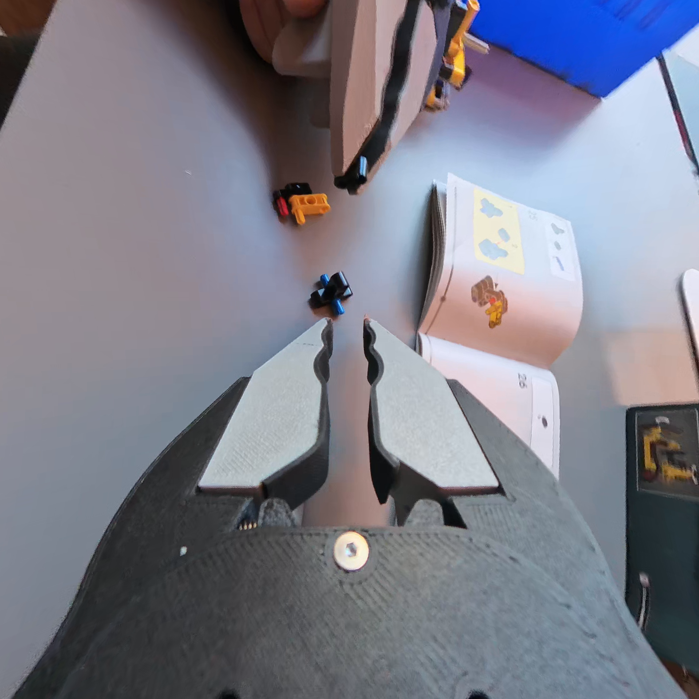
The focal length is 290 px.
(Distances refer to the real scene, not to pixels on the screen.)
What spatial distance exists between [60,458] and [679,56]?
0.800m

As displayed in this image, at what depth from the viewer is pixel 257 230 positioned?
16.3 centimetres

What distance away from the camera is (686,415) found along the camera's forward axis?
183 millimetres

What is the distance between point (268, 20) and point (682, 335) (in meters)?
0.388

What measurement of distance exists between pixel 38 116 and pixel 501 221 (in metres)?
0.258

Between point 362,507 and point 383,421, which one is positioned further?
point 362,507

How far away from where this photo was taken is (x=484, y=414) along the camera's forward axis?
82mm

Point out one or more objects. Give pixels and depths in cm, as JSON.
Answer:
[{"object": "blue pin", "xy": [332, 293], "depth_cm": 15.6}, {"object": "grey desk", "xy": [151, 189], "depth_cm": 15.0}, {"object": "open booklet", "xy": [502, 303], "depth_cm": 17.6}, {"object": "dark box", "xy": [662, 511], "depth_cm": 17.6}, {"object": "blue bin", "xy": [591, 41], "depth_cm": 26.9}]

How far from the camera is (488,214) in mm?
194

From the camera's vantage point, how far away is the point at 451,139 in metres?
0.230

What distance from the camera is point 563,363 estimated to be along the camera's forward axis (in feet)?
0.684

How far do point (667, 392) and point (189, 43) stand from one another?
1.373 ft

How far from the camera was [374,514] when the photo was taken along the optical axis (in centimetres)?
14.5

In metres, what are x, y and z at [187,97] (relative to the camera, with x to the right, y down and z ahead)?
(-0.093, -0.145, 0.169)

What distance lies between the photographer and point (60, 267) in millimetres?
130

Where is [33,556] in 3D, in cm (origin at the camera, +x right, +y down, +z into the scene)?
(-11.4, 7.5, 10.6)

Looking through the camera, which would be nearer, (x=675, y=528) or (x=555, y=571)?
(x=555, y=571)

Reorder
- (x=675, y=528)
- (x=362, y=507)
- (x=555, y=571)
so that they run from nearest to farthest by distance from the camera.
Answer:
(x=555, y=571) → (x=362, y=507) → (x=675, y=528)
